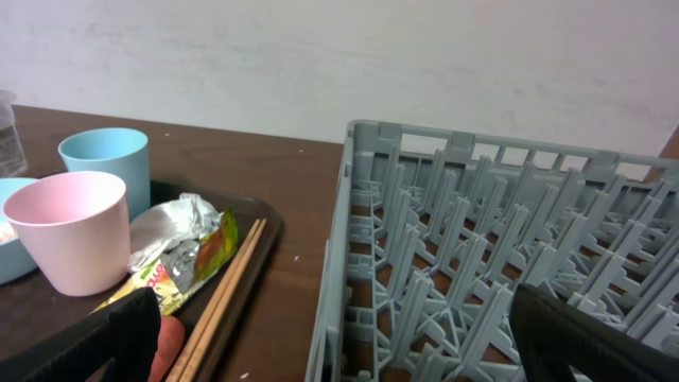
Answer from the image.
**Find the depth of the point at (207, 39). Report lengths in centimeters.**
From the viewpoint of this photo, the point at (207, 39) is 54.0 centimeters away.

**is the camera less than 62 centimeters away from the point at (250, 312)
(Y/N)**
Y

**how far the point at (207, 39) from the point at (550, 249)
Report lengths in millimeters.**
The real-world distance between the point at (207, 39) and the point at (550, 249) is approximately 542 millimeters.

